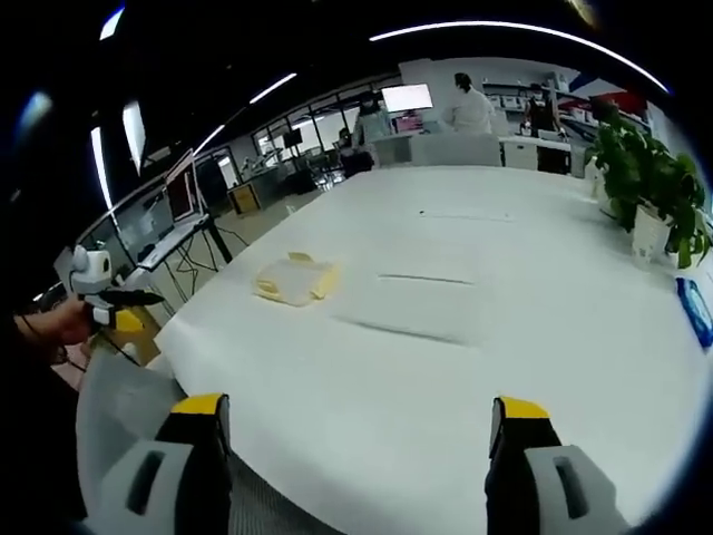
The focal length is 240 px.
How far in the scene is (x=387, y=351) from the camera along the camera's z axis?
0.866 ft

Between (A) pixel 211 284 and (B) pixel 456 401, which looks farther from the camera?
(A) pixel 211 284

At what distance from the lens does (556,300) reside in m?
0.24

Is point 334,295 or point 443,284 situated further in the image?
point 334,295

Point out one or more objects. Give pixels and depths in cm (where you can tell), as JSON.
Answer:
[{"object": "container", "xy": [293, 281], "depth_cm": 42.5}, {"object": "potted plant", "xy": [652, 184]}]

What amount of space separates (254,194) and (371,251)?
4.91 metres

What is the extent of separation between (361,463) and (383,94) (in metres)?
3.12

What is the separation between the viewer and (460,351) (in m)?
0.24

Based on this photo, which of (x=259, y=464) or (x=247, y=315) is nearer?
(x=259, y=464)

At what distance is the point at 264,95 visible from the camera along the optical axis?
3474 millimetres

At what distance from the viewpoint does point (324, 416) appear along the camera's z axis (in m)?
0.22

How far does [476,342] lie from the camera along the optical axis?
9.35 inches

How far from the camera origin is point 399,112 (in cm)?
228.5

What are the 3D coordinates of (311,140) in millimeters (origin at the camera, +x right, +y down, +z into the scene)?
(-1132, -3490, 4798)

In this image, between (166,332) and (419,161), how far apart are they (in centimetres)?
122.0

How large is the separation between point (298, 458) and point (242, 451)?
7.2 centimetres

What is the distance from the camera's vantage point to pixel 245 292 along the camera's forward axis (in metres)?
0.46

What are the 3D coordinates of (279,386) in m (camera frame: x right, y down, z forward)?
(-0.097, 0.123, 0.258)
